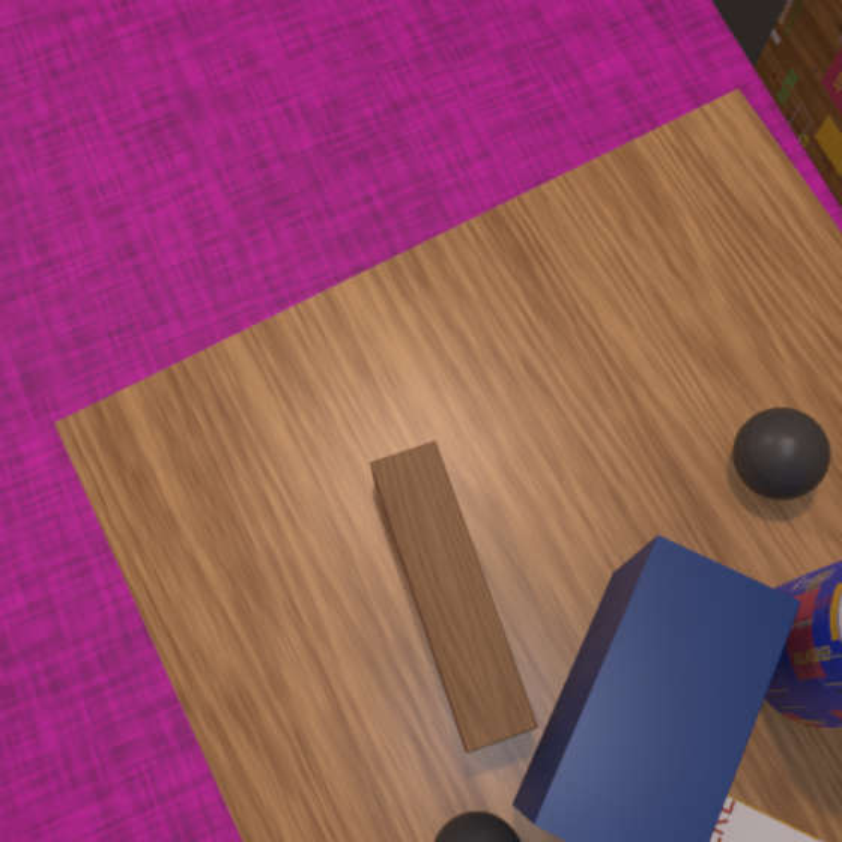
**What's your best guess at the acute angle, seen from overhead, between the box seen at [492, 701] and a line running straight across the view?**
71°

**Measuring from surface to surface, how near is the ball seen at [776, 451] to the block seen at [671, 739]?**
5.9cm

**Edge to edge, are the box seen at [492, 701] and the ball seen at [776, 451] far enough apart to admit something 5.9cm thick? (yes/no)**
Yes

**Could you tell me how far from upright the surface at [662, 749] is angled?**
90°

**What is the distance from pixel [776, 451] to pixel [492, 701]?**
16.6cm

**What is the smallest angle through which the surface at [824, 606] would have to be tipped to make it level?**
90°

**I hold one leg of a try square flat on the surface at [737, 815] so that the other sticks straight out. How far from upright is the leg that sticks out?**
0°

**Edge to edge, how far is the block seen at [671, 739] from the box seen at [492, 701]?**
0.6cm

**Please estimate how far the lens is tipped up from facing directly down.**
17°

